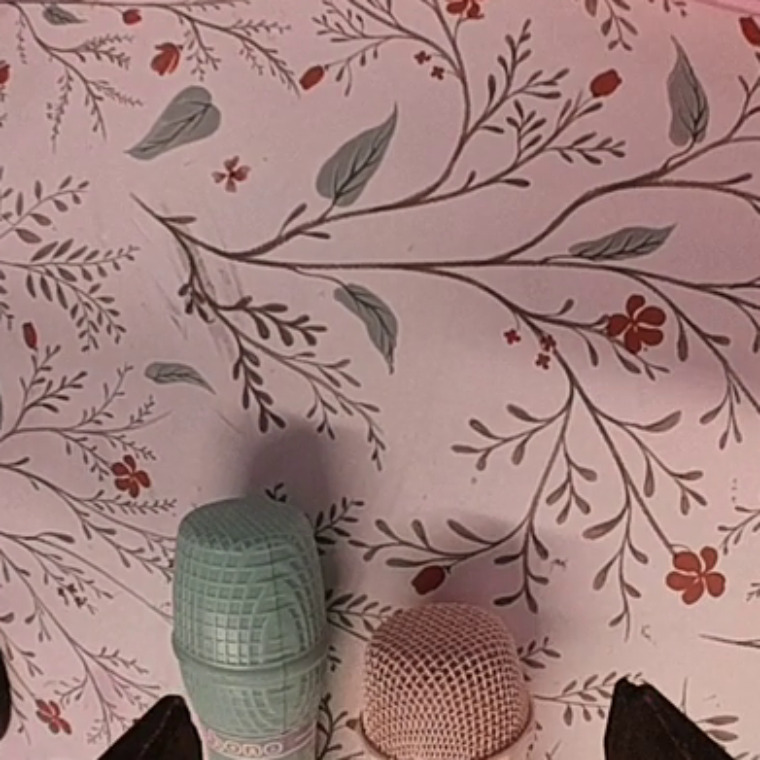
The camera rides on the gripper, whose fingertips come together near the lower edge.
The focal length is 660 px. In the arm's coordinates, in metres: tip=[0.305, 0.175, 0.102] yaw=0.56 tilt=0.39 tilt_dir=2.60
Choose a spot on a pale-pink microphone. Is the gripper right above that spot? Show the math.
Pale-pink microphone: pixel (448, 704)
Going straight down, the gripper lands at: (464, 540)
Offset right in the picture ≈ -0.001 m
Offset up in the picture ≈ -0.029 m
Picture right, in the arm's axes = (cos(yaw), sin(yaw)) = (cos(0.56), sin(0.56)) = (0.847, 0.531)
Picture up, in the arm's axes = (-sin(yaw), cos(yaw)) = (-0.531, 0.847)
Move = offset right · picture right + offset up · picture up = -0.001 · (0.847, 0.531) + (-0.029) · (-0.531, 0.847) = (0.015, -0.025) m
New position = tip + move = (0.305, 0.175) + (0.015, -0.025) = (0.320, 0.150) m
Distance to move = √(0.015² + (-0.025)²) = 0.029 m
Lined up (within 0.02 m)? 0.029 ≥ 0.02, so no
